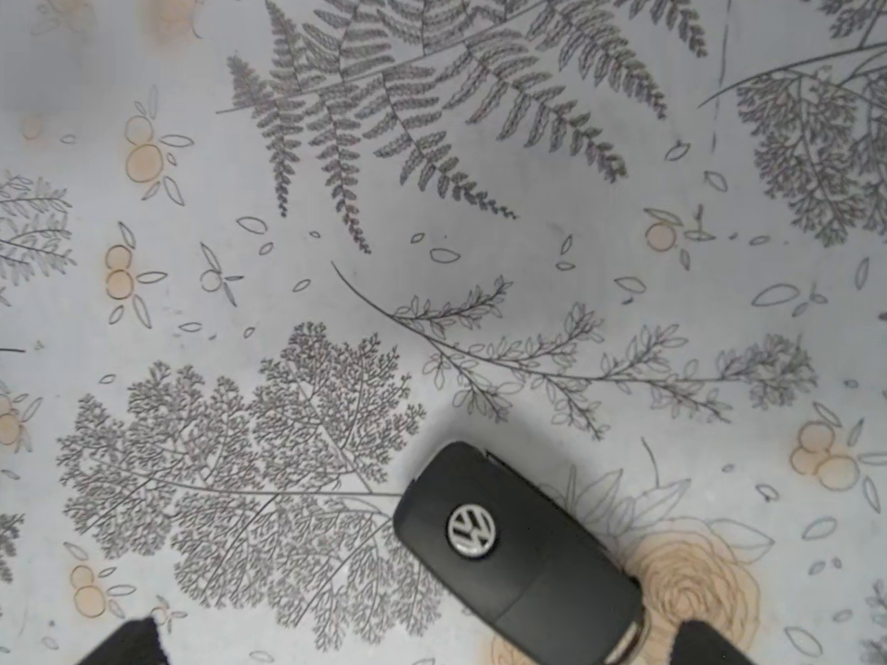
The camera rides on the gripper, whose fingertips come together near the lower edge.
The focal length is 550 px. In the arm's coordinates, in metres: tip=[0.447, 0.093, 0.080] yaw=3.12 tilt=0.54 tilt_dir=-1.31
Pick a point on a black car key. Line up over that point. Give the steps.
Black car key: at (527, 568)
Going straight down, the gripper lands at: (446, 560)
Error right in the picture ≈ 0.021 m
Error up in the picture ≈ -0.001 m
Picture right, in the arm's axes = (cos(yaw), sin(yaw)) = (cos(3.12), sin(3.12)) = (-1.000, 0.022)
Picture up, in the arm's axes = (-sin(yaw), cos(yaw)) = (-0.022, -1.000)
Move = error right * picture right + error up * picture up = 0.021 * (-1.000, 0.022) + (-0.001) * (-0.022, -1.000) = (-0.021, 0.001) m
New position = tip + move = (0.447, 0.093) + (-0.021, 0.001) = (0.426, 0.094) m
Distance to move = sqrt((-0.021)^2 + 0.001^2) = 0.021 m
Lined up to begin with (within 0.02 m)? 0.021 >= 0.02, so no
